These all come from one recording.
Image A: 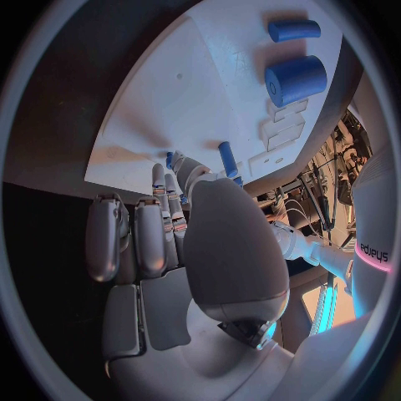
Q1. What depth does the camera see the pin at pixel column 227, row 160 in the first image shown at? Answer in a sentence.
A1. From where the picture was taken, the pin at pixel column 227, row 160 in the first image shown is about 5.4 inches away.

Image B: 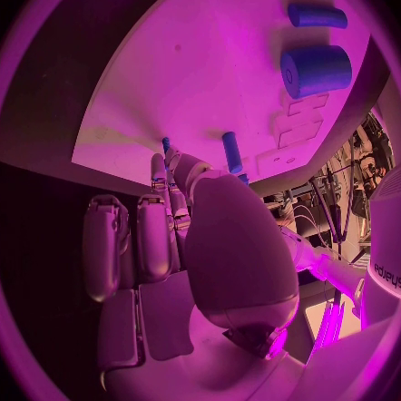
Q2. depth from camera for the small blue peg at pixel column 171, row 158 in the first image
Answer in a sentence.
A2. The scene depth at the small blue peg at pixel column 171, row 158 in the first image is 5.2 inches.

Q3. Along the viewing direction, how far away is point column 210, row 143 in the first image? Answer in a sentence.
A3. The camera is separated from point column 210, row 143 in the first image by 6.1 inches.

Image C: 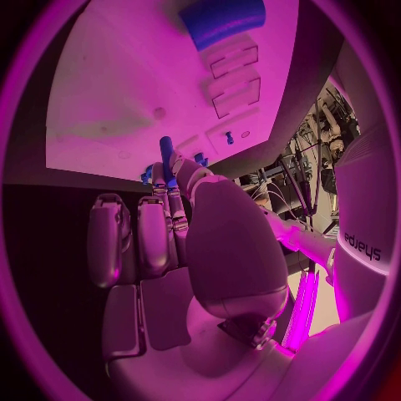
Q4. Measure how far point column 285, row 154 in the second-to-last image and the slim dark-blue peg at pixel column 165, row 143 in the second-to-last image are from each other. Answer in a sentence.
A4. The segment joining point column 285, row 154 in the second-to-last image and the slim dark-blue peg at pixel column 165, row 143 in the second-to-last image has a length of 8.9 inches.

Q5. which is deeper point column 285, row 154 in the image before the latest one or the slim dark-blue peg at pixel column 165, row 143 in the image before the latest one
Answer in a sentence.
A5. Between point column 285, row 154 in the image before the latest one and the slim dark-blue peg at pixel column 165, row 143 in the image before the latest one, the more distant from the lens is point column 285, row 154 in the image before the latest one.

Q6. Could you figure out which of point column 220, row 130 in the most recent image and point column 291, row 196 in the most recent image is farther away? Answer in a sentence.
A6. Between point column 220, row 130 in the most recent image and point column 291, row 196 in the most recent image, the more distant from the lens is point column 291, row 196 in the most recent image.

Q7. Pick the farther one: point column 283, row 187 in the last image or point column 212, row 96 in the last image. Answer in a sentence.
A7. Of point column 283, row 187 in the last image and point column 212, row 96 in the last image, the one farther from the camera is point column 283, row 187 in the last image.

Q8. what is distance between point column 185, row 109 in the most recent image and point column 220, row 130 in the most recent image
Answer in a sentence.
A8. Between point column 185, row 109 in the most recent image and point column 220, row 130 in the most recent image, the distance is 3.5 inches.

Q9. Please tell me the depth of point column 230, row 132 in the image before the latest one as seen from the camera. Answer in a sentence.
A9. Point column 230, row 132 in the image before the latest one appears at a camera distance of 5.3 inches.

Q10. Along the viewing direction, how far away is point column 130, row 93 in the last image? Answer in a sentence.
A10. The distance between the lens and point column 130, row 93 in the last image is 3.6 inches.

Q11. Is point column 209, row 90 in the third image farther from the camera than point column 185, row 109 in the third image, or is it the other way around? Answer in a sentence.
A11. Depth comparison of point column 209, row 90 in the third image and point column 185, row 109 in the third image: the farther is point column 185, row 109 in the third image.

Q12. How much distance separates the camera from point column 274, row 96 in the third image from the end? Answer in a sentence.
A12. From the lens, point column 274, row 96 in the third image from the end is about 3.0 inches away.

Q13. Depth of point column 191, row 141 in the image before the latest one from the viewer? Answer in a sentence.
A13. From the lens, point column 191, row 141 in the image before the latest one is about 6.1 inches away.

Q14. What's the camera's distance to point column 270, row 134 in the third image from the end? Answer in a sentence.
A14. Judging by eye, point column 270, row 134 in the third image from the end is 5.3 inches from the camera.

